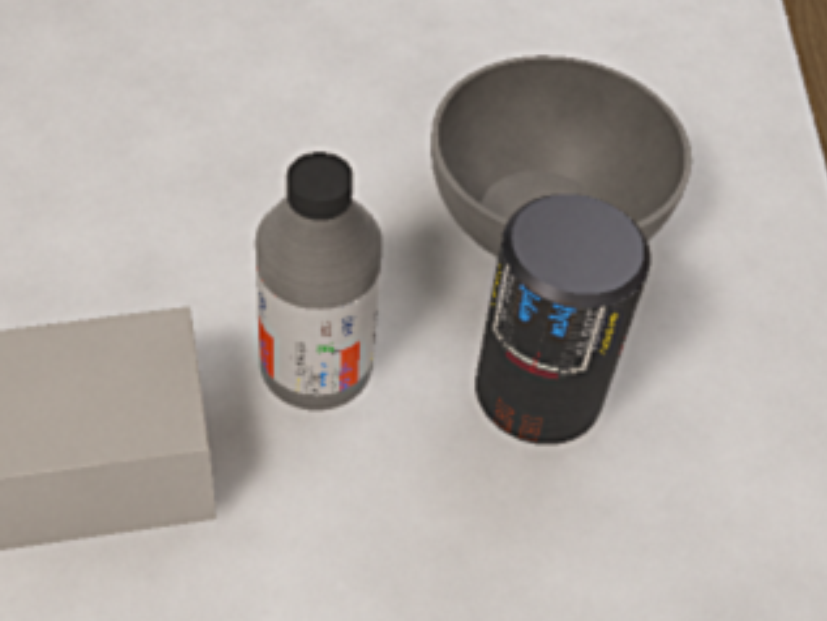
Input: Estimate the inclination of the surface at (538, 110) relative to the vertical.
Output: 26°
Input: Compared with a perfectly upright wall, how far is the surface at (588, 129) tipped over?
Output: 30°
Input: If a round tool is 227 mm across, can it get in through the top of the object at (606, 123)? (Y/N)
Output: N
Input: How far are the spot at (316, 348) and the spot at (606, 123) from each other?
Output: 247 mm
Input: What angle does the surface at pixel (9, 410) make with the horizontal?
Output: 0°
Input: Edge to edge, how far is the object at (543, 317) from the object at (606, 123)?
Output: 18 mm
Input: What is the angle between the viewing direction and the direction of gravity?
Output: 37°
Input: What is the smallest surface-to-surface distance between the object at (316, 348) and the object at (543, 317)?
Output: 53 mm
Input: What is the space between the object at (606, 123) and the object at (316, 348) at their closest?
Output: 66 mm
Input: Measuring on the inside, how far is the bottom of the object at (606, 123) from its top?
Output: 62 mm
